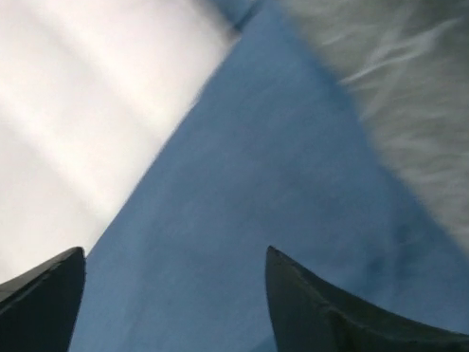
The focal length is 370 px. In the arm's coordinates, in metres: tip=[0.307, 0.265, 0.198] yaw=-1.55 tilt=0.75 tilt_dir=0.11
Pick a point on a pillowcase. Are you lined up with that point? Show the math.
Pillowcase: pixel (255, 223)
Going straight down, the gripper lands at: (194, 218)
Offset right in the picture ≈ 0.042 m
Offset up in the picture ≈ -0.005 m
Picture right, in the arm's axes = (cos(yaw), sin(yaw)) = (cos(-1.55), sin(-1.55)) = (0.021, -1.000)
Picture up, in the arm's axes = (-sin(yaw), cos(yaw)) = (1.000, 0.021)
Move = offset right × picture right + offset up × picture up = 0.042 × (0.021, -1.000) + (-0.005) × (1.000, 0.021) = (-0.004, -0.042) m
Goal = tip + move = (0.307, 0.265) + (-0.004, -0.042) = (0.303, 0.223) m
Length of the move = √((-0.004)² + (-0.042)²) = 0.042 m
Lined up (within 0.02 m)? 0.042 ≥ 0.02, so no
